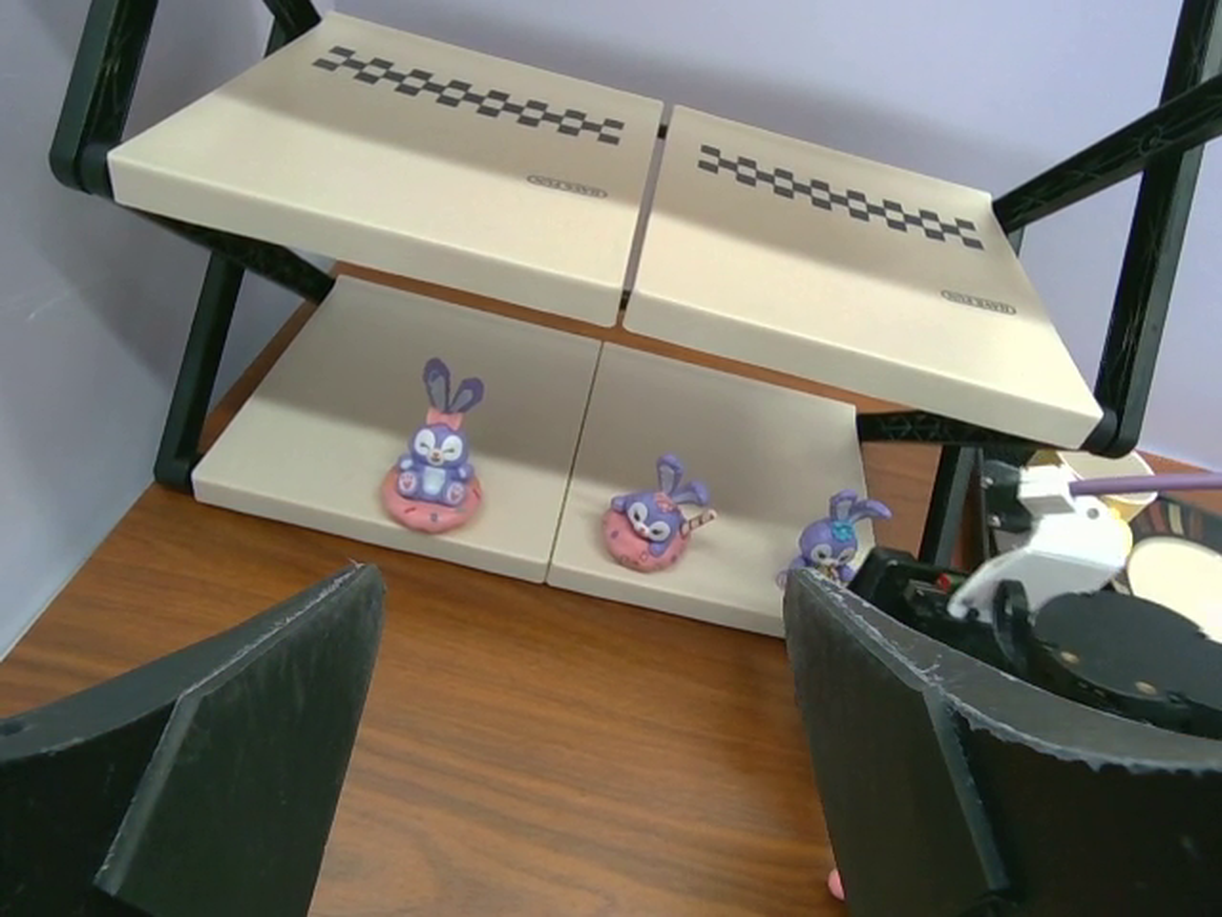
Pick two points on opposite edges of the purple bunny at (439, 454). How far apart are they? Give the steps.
True size ≈ 7.7 cm
Opposite edges: (427, 501), (460, 382)
Size in the image = √((460 - 427)² + (501 - 382)²) = 123 px
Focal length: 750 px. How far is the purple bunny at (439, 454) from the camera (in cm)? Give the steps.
Depth = focal length × true size / size in the image = 750 × 7.7 / 123 = 47.0 cm
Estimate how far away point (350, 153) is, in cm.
36.4
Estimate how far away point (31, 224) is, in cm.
37.7
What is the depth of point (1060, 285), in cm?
65.9
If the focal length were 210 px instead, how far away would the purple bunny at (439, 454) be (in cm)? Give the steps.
Depth = focal length × true size / size in the image = 210 × 7.7 / 123 = 13.1 cm
